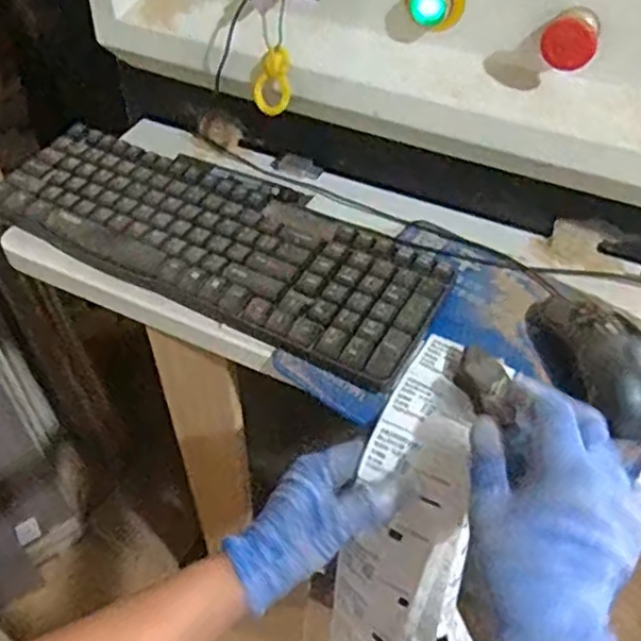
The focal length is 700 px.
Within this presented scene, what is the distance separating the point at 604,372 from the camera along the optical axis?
1.514 ft

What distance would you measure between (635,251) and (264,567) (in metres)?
0.371

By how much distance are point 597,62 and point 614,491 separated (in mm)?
288

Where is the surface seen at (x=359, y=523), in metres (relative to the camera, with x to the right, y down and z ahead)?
(0.024, 0.126, 0.441)

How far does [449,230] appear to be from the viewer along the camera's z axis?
23.19 inches

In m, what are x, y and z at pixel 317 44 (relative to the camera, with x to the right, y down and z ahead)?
(-0.002, -0.209, 0.521)

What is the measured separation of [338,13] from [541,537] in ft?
1.272

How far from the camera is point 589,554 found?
13.87 inches

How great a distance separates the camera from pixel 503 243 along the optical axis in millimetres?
579

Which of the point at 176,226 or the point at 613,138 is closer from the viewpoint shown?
the point at 613,138

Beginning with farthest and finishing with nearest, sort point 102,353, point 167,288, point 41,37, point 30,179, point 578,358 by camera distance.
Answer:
point 102,353 > point 41,37 > point 30,179 > point 167,288 > point 578,358

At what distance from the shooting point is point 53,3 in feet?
4.642

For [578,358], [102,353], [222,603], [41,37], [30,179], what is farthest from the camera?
[102,353]

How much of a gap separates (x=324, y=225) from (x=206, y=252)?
0.319 ft

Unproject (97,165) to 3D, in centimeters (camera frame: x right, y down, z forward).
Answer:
(-19.7, -13.7, 60.7)

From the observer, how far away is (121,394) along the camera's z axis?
67.18 inches

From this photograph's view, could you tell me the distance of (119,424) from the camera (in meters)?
1.716

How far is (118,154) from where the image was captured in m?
0.616

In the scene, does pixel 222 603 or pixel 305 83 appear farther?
pixel 305 83

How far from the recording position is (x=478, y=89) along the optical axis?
19.46 inches

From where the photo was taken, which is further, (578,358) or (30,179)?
(30,179)

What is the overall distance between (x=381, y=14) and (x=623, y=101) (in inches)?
7.08

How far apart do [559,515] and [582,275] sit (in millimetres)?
254
